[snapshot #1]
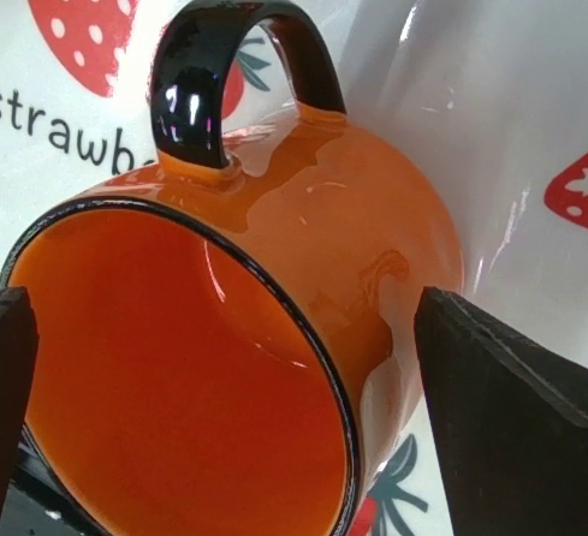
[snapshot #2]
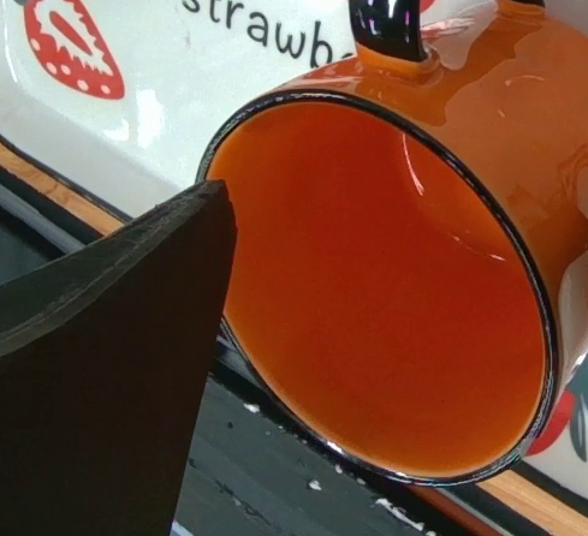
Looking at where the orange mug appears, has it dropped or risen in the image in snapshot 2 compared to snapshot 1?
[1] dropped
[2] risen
[2] risen
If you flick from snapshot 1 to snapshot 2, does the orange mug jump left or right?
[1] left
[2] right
[2] right
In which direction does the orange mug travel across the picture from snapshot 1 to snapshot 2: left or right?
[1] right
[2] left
[1] right
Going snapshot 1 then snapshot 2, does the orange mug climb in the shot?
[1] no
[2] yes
[2] yes
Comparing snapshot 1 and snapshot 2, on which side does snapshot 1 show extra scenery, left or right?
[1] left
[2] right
[2] right
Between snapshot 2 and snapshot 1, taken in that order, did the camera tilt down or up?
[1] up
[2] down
[1] up
